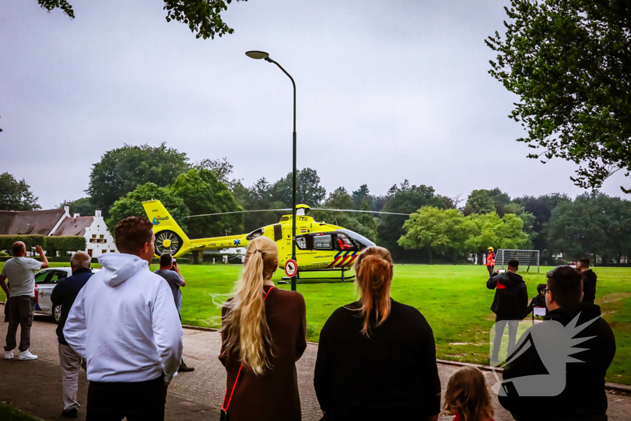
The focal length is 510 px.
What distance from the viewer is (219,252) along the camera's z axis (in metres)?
72.9

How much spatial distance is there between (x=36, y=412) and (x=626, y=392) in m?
7.99

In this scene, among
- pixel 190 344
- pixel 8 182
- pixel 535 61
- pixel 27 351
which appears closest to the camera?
pixel 27 351

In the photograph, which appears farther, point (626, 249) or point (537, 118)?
point (626, 249)

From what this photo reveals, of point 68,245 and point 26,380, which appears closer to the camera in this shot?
point 26,380

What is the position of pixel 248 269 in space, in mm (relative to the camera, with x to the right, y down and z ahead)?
(-397, 344, 3010)

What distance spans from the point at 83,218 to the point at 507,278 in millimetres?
70357

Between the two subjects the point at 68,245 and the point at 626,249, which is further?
the point at 626,249

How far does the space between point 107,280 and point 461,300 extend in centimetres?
1911

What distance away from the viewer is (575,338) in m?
2.87

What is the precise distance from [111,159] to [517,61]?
72.6 metres

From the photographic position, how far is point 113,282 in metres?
3.09

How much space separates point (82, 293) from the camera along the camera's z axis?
3436mm

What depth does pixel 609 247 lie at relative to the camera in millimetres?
79562

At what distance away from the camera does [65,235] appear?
224ft

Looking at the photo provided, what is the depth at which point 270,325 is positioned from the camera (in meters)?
2.99

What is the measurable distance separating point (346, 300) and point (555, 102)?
10.1 metres

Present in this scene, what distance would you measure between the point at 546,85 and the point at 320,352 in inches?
613

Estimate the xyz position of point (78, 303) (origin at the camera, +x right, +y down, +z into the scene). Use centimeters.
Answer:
(-164, 64, 354)

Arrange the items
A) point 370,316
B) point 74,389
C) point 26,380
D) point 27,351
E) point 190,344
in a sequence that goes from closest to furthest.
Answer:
point 370,316
point 74,389
point 26,380
point 27,351
point 190,344

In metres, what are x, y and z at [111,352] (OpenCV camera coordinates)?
(-1.23, 0.86, 3.10)

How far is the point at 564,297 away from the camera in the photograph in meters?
2.97

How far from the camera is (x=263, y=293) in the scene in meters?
2.98
